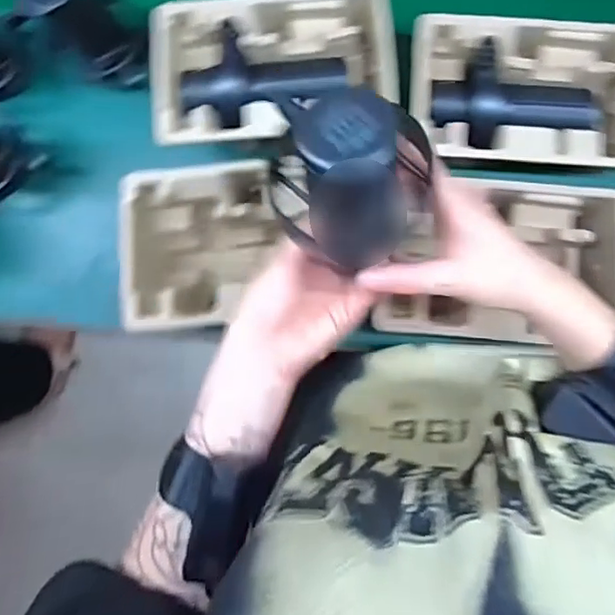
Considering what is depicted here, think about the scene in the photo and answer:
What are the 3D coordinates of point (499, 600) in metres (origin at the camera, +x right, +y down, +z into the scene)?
(0.070, 0.098, 0.238)

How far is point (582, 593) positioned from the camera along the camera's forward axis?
0.24m

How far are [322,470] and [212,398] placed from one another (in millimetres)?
115

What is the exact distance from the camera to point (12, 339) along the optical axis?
1.37 meters

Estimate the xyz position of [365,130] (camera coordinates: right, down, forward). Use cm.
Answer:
(3.0, -9.1, 28.9)

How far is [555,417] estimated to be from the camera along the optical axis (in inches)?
15.22

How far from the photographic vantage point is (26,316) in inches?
31.83

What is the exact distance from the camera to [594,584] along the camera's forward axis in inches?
9.60

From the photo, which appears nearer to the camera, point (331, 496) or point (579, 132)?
point (331, 496)

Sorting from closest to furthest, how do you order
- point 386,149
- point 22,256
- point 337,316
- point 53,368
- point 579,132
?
point 386,149, point 337,316, point 579,132, point 22,256, point 53,368

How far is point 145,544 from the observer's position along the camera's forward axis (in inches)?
17.23

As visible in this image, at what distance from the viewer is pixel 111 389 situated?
58.26 inches

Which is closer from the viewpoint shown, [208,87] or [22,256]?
[208,87]

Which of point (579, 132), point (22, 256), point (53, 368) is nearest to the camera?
point (579, 132)

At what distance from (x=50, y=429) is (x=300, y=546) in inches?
52.83

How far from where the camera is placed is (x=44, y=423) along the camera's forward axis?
59.13 inches

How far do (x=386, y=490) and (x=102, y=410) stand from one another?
50.50 inches

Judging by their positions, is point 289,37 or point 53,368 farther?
point 53,368

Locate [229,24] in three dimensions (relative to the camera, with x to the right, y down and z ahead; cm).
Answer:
(-7.8, -28.2, 55.7)

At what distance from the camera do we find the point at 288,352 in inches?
16.85

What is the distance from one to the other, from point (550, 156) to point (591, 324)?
0.22 meters

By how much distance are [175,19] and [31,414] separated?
1154mm

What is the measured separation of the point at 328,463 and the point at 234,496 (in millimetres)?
62
